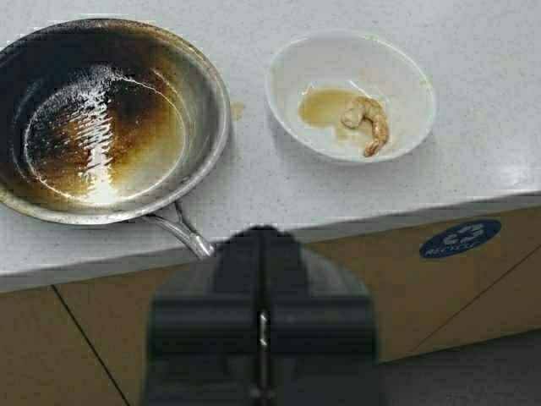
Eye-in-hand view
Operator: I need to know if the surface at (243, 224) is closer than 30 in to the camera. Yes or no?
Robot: Yes
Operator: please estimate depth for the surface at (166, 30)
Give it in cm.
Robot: 47.5 cm
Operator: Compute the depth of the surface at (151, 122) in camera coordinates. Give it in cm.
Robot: 47.2 cm
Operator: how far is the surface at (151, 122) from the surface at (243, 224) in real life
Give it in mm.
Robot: 118 mm
